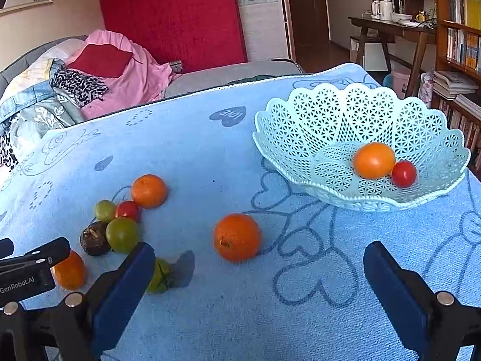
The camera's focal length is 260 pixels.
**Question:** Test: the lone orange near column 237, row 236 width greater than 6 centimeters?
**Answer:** No.

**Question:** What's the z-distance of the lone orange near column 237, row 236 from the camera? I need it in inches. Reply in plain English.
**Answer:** The range from the camera to the lone orange near column 237, row 236 is 7.3 inches.

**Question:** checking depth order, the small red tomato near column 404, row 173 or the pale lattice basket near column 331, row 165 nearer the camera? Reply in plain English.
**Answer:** Of the small red tomato near column 404, row 173 and the pale lattice basket near column 331, row 165, nearest the camera position is the small red tomato.

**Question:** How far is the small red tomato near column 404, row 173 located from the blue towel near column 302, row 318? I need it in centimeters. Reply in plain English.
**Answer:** As the crow flies, the small red tomato near column 404, row 173 to the blue towel near column 302, row 318 is 15.8 centimeters.

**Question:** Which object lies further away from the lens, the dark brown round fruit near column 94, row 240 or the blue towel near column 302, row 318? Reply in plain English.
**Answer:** Of the dark brown round fruit near column 94, row 240 and the blue towel near column 302, row 318, the more distant from the viewpoint is the dark brown round fruit.

